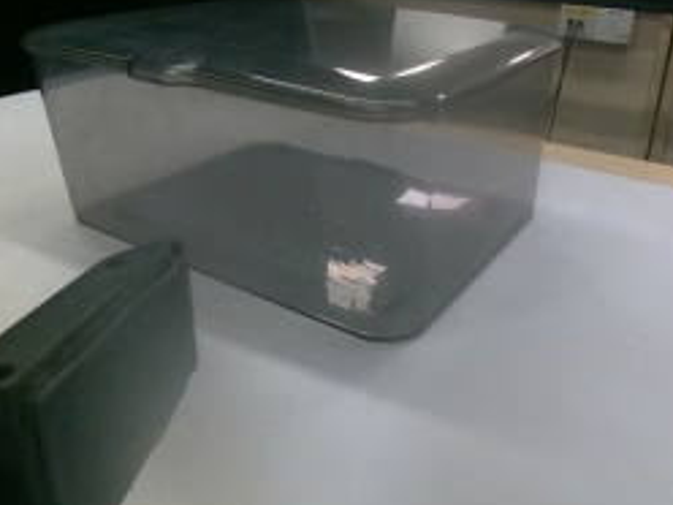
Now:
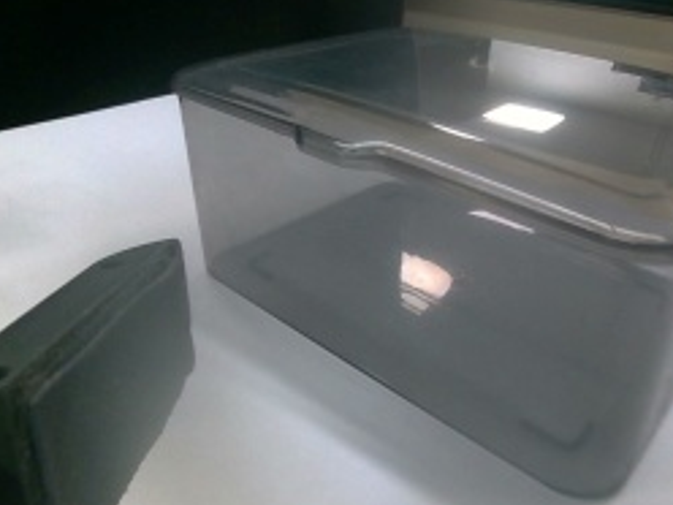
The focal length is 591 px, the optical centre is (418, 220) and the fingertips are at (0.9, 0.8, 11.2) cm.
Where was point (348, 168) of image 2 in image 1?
[171, 86]
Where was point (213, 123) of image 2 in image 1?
[61, 74]
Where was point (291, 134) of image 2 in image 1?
[124, 69]
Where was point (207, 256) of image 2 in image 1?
[76, 208]
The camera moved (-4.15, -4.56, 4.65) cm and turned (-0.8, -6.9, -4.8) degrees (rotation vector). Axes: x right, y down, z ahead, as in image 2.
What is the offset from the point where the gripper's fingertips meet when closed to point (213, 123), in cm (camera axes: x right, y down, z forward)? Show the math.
In image 1: (61, 74)
Lens distortion: small
With the camera's turn undone = (61, 74) rotated by (0.8, 6.9, 4.8) degrees = (163, 49)
Disparity in y = 49 − 123 = -74 px
Pixels from centre = 49 − 220 = -171 px
Depth = (focal length × move down − pixels from centre × move ahead) / disparity = (591 × (-4.56) − (-171) × 4.65) / (-74) = (-2694.96 − (-795.15)) / (-74) = -1899.81 / (-74) = 25.7 cm
Right of the camera = (x − centre x) × depth / focal length = (213 − 418) × 25.7 / 591 = -8.9 cm
Down from the camera = (y − centre y) × depth / focal length = (123 − 220) × 25.7 / 591 = -4.2 cm
From the fingertips = (right, down, depth) − fingertips = (-8.9, -4.2, 25.7) − (0.9, 0.8, 11.2) = (-9.8, -5.0, 14.5) cm
Between the fingers? no
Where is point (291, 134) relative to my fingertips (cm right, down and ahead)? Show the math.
In image 1: (124, 69)
Lens distortion: small
With the camera's turn undone = (124, 69) rotated by (0.8, 6.9, 4.8) degrees = (220, 48)
Disparity in y = 48 − 134 = -86 px
Pixels from centre = 48 − 220 = -172 px
Depth = (focal length × move down − pixels from centre × move ahead) / disparity = (591 × (-4.56) − (-172) × 4.65) / (-86) = (-2694.96 − (-799.8)) / (-86) = -1895.16 / (-86) = 22.0 cm
Right of the camera = (x − centre x) × depth / focal length = (291 − 418) × 22.0 / 591 = -4.7 cm
Down from the camera = (y − centre y) × depth / focal length = (134 − 220) × 22.0 / 591 = -3.2 cm
From the fingertips = (right, down, depth) − fingertips = (-4.7, -3.2, 22.0) − (0.9, 0.8, 11.2) = (-5.6, -4.0, 10.8) cm
Between the fingers? no
